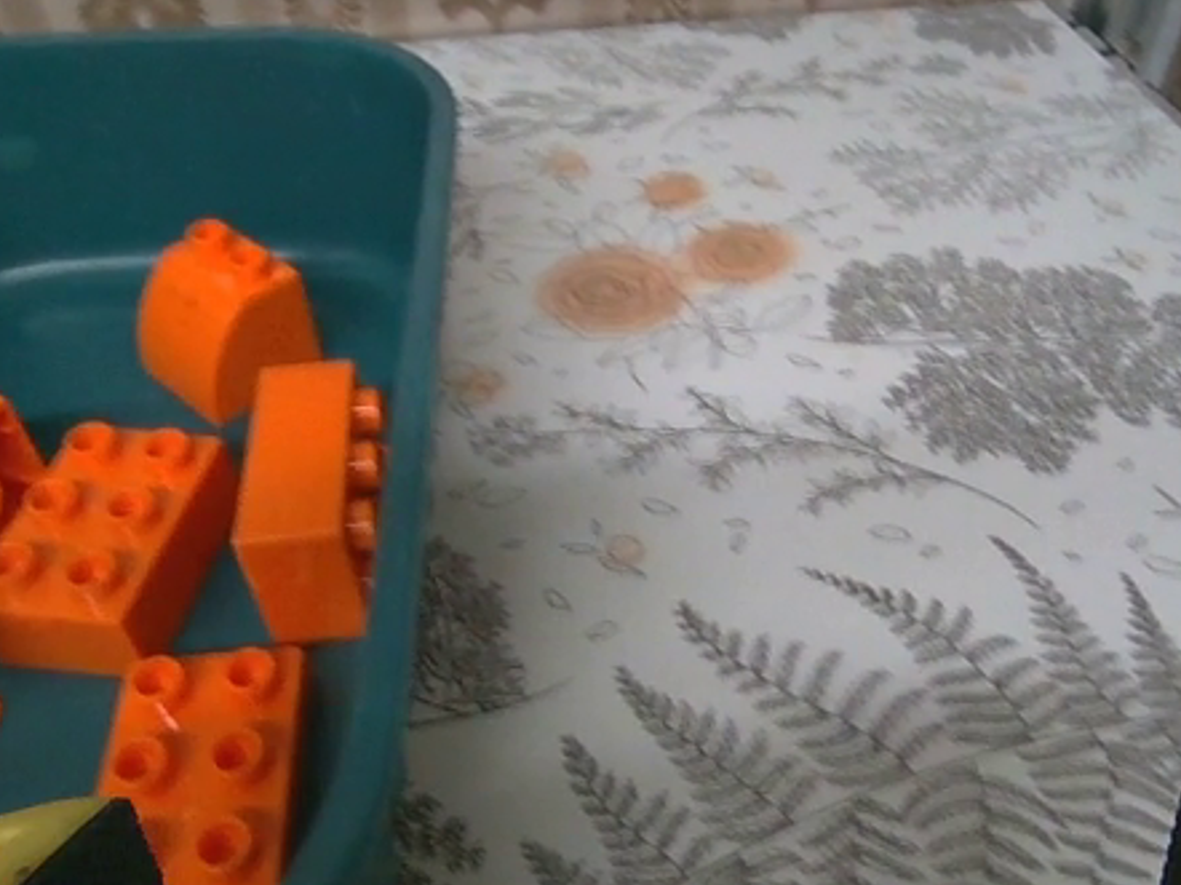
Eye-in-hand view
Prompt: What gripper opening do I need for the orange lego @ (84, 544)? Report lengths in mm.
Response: 36 millimetres

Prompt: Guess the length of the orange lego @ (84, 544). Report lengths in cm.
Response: 5.0 centimetres

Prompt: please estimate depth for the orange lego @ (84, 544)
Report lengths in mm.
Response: 197 millimetres

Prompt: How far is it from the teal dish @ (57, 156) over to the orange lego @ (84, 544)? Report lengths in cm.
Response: 12.6 centimetres

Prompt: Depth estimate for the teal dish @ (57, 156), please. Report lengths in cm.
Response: 26.8 centimetres

